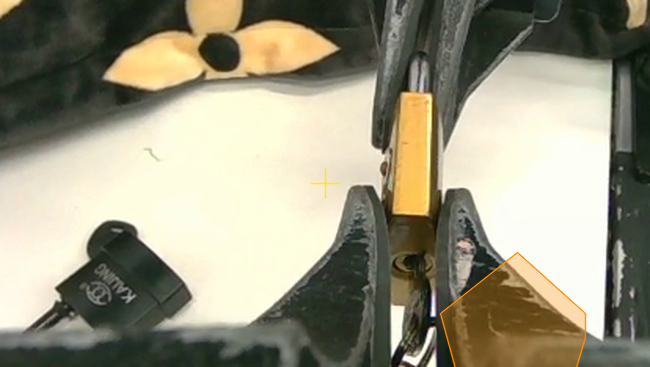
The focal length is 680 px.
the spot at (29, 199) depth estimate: 46.5cm
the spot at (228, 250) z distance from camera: 42.7cm
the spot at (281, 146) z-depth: 47.9cm
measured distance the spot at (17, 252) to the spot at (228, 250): 12.4cm
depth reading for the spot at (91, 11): 44.9cm
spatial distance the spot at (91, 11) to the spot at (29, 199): 12.6cm
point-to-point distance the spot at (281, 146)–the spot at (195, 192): 6.5cm
